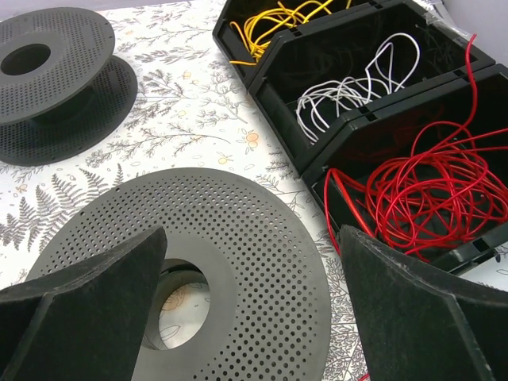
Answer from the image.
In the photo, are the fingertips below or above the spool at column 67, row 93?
below

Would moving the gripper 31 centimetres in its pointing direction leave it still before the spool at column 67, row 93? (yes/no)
no

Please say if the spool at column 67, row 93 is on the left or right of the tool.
left

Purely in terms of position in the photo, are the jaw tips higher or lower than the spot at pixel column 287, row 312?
higher

